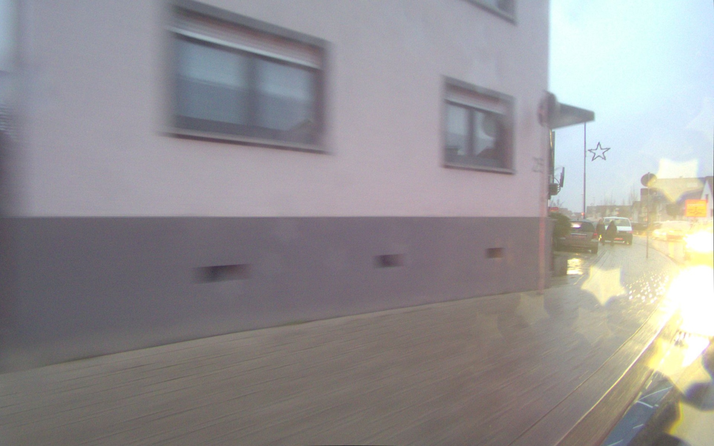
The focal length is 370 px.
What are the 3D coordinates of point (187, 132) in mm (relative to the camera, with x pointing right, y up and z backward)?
(-1741, 883, -3909)

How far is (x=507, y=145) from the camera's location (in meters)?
7.05

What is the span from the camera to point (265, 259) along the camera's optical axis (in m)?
4.33

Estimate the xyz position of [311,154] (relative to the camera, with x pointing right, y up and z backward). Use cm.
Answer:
(-52, 80, -473)

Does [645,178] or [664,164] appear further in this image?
[664,164]

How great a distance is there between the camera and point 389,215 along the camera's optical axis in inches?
211

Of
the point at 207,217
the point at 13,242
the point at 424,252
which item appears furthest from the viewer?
the point at 424,252

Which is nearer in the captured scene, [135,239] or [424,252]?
[135,239]

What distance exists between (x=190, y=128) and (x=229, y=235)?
1.17 metres

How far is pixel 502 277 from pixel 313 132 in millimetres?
4309

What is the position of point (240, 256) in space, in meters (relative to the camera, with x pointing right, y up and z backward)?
(-1.26, -0.41, -4.19)

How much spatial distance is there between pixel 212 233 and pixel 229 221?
223 millimetres

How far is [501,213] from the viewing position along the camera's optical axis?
6.81 m

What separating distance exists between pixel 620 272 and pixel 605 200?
77.3 metres

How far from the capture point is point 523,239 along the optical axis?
7.08 meters

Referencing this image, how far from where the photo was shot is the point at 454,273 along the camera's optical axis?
19.9 ft

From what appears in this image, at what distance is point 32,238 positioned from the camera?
3.22 m

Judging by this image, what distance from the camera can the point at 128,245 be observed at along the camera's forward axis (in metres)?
3.61

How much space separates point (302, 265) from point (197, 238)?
1.27 meters

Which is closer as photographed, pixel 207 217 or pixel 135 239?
pixel 135 239

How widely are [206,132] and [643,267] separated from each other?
14.2 metres

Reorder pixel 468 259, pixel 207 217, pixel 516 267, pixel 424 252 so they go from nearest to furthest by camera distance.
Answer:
pixel 207 217 < pixel 424 252 < pixel 468 259 < pixel 516 267

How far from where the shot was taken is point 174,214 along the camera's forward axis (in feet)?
12.8
